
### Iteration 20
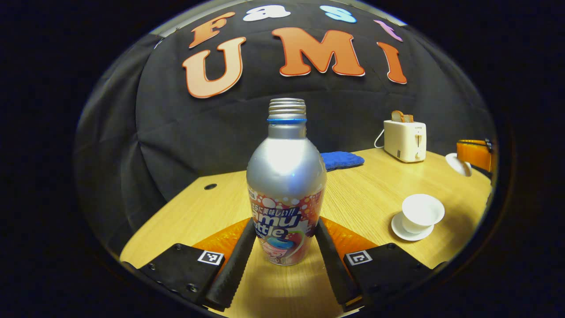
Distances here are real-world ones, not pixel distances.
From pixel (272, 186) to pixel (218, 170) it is 21 inches.

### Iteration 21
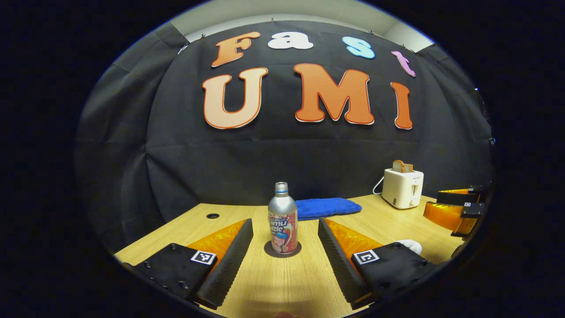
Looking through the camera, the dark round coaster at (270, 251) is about 10 inches away.
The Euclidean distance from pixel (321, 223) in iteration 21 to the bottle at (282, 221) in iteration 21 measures 4 inches.
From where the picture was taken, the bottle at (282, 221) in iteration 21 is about 9 inches away.
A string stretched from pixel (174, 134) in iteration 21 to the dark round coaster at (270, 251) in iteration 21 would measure 24 inches.
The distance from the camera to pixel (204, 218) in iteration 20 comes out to 10 inches.
